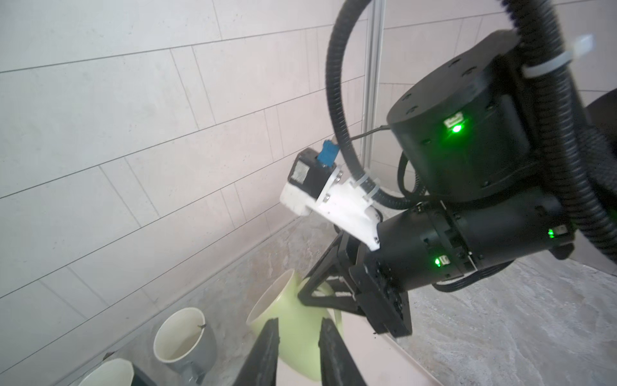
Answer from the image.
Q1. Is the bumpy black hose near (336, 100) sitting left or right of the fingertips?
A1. My answer: right.

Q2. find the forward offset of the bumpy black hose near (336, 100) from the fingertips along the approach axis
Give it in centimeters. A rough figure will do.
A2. About 10 centimeters.

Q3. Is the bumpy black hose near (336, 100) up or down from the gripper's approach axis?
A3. The gripper should go up.

